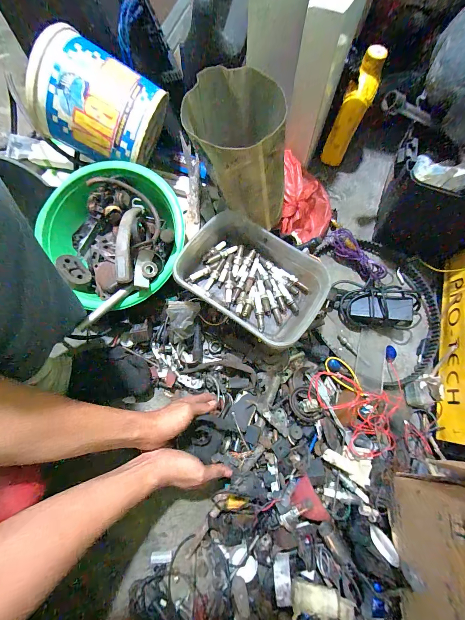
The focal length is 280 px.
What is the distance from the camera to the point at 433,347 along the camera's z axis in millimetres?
566

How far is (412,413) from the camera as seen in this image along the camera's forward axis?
0.534 m

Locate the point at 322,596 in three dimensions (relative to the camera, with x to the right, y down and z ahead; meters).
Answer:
(0.124, 0.396, 0.384)

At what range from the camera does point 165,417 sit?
0.405 meters

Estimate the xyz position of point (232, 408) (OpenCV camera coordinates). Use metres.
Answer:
(0.000, 0.173, 0.485)

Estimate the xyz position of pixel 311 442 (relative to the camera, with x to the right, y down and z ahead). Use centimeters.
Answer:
(13.5, 22.7, 47.3)

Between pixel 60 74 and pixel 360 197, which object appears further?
pixel 360 197

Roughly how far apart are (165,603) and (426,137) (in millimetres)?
915

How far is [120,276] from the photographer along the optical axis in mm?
464

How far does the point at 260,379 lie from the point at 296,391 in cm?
6.9

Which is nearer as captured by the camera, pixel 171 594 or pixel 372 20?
pixel 171 594

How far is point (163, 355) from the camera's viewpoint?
21.82 inches

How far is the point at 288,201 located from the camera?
0.577m

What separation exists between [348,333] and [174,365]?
0.363 metres

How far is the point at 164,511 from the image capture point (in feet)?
1.614

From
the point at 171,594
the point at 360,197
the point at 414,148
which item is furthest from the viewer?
the point at 360,197

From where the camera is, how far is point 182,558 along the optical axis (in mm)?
460

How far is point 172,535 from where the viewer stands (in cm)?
47.3

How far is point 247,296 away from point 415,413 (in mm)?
394

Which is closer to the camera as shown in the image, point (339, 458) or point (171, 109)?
point (339, 458)

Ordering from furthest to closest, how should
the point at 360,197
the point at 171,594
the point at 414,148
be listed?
the point at 360,197, the point at 414,148, the point at 171,594

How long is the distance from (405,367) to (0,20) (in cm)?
128.6

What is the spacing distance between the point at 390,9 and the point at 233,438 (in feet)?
2.596
